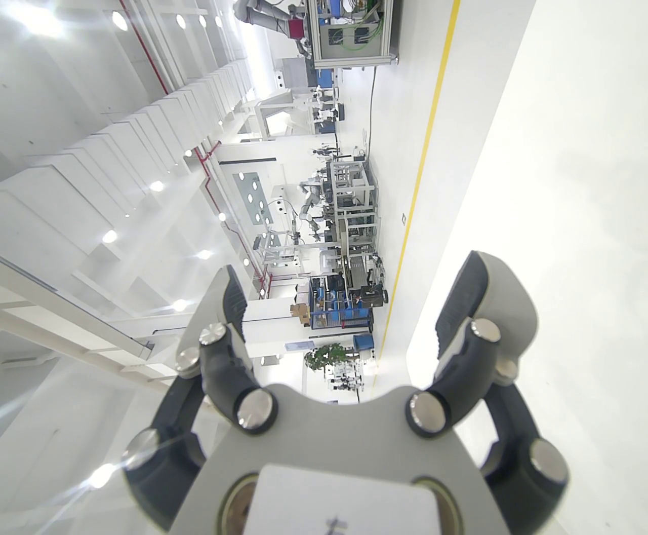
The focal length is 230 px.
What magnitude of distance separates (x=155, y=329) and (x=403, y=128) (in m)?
6.315

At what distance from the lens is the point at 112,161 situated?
3.138 m

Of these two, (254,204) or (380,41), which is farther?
(254,204)

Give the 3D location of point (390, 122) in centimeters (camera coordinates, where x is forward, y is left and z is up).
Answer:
(297.9, -62.5, 169.9)

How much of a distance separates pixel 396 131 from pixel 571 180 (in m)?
2.991

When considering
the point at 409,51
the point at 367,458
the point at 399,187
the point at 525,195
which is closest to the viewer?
the point at 367,458

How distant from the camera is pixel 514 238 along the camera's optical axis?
0.282m

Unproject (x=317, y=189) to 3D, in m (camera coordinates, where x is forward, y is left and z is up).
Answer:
(4.263, 0.497, 1.145)

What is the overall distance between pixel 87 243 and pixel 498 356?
15.295 ft

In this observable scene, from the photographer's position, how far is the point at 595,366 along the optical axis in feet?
0.662

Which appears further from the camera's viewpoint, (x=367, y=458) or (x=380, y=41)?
(x=380, y=41)

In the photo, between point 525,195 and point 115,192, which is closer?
point 525,195

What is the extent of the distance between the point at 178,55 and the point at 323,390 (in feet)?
29.147

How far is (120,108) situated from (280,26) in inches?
134.76

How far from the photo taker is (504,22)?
1.107 metres

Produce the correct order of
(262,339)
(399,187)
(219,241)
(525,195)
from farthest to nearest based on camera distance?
(219,241) → (262,339) → (399,187) → (525,195)

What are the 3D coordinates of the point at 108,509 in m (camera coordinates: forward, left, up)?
(3.382, 3.631, -3.998)

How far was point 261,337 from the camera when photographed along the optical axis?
5.572 metres

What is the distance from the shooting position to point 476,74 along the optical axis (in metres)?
1.344

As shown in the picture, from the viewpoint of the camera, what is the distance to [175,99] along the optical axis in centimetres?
403.2

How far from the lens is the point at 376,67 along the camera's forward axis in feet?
11.032

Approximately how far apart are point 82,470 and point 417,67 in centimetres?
719.1

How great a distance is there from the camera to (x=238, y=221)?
272.46 inches
